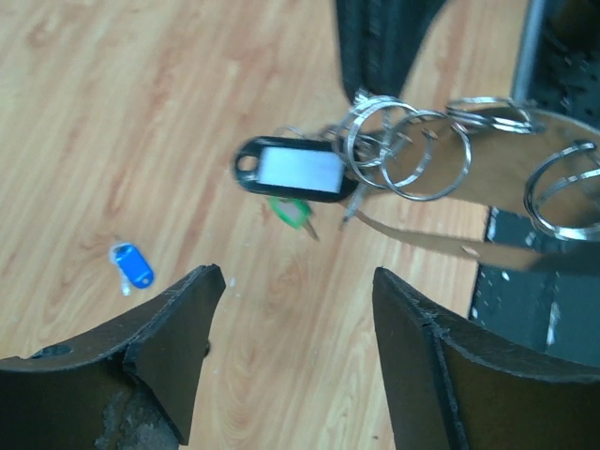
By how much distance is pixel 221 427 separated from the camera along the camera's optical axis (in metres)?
0.34

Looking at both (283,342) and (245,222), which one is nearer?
(283,342)

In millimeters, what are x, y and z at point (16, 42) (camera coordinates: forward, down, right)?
(496, -227, -352)

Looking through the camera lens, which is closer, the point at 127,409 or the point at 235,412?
the point at 127,409

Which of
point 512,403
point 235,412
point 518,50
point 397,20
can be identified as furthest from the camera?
point 518,50

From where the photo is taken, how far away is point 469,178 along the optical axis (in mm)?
110

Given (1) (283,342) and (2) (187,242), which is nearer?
(1) (283,342)

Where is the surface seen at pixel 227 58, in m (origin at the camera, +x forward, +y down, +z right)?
(0.459, -0.189, -0.083)

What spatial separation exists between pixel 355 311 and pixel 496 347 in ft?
0.94

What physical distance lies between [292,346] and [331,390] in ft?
0.16

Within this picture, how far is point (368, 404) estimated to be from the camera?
0.34 meters

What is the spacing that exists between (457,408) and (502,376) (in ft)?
0.06

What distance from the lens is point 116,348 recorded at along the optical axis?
2.91 inches

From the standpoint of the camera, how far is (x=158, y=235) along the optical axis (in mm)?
402

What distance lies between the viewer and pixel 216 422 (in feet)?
1.13

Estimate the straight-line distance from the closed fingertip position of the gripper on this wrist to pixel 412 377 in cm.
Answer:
6.0

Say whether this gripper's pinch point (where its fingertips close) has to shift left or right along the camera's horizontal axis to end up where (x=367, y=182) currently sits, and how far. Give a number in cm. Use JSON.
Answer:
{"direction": "right", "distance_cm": 2.2}

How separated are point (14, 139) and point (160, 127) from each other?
0.569 feet

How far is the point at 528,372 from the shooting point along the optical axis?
64 mm

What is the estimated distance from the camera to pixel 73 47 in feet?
1.59

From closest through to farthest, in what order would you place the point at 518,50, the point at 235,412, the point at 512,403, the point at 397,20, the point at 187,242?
the point at 512,403 → the point at 397,20 → the point at 235,412 → the point at 187,242 → the point at 518,50

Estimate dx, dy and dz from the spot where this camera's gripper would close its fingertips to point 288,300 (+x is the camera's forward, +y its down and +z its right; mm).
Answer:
(223, 50, -8)

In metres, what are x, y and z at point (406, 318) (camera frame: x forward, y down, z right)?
(0.106, 0.025, 0.028)

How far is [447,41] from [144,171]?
354 millimetres

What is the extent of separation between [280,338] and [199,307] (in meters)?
0.25

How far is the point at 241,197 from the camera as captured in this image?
1.333ft

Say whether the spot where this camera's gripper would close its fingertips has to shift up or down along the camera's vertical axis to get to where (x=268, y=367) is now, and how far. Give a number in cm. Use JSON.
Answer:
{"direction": "down", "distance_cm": 10.7}
